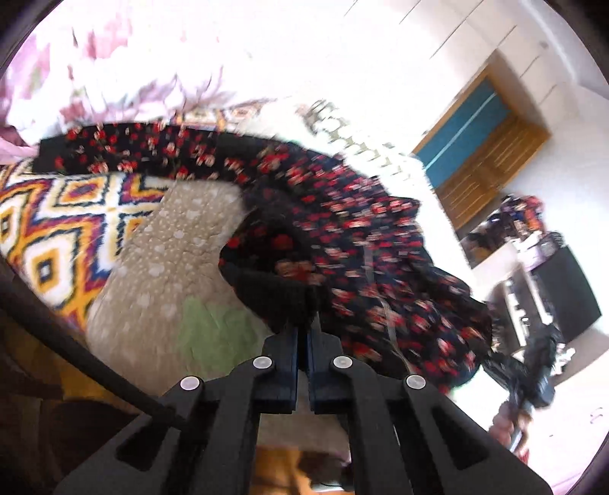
Along the camera's optical axis, how much farther is pixel column 437, row 124 than pixel column 311, row 240? Answer in m.
1.964 m
Please report the distance between the lens and pixel column 134, row 115. Answer in m.
0.303 m
What's the depth to pixel column 184, row 105? Answer in m.
0.376 m
need distance pixel column 311, row 240 to pixel column 256, row 340
Answer in m.
0.180 m
distance from camera to pixel column 256, row 340? Answer in m.
0.215 m
What's the depth of pixel column 412, row 101 in this frame? Answer in m.
1.768 m
I'd like the distance from the camera to pixel column 243, row 171. Answer in m.
0.335 m
